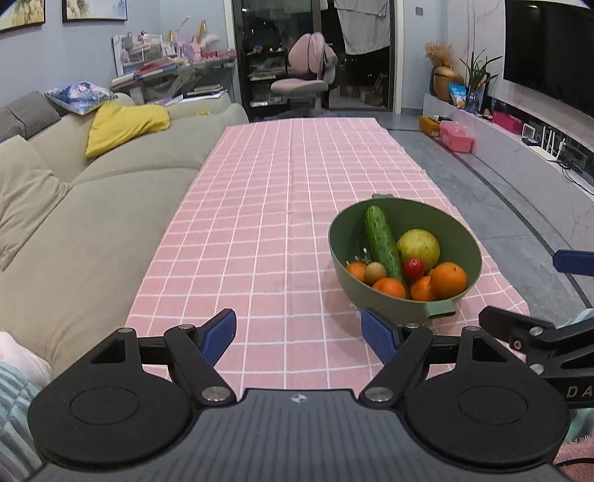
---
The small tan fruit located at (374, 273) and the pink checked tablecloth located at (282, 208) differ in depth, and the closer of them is the small tan fruit.
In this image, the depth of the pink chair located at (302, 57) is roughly 195.3 cm.
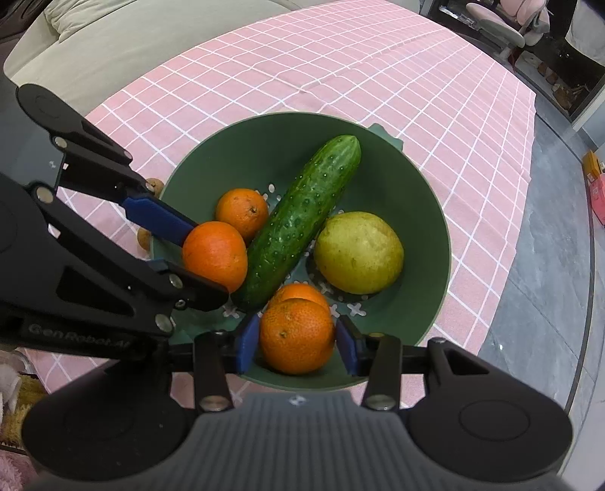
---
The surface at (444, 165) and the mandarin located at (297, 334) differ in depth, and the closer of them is the mandarin located at (297, 334).
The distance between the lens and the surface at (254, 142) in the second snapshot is 21.0 cm.
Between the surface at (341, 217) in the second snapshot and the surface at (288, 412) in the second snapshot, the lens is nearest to the surface at (288, 412) in the second snapshot.
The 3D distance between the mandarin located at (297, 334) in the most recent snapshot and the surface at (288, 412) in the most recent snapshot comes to 8.5 cm.
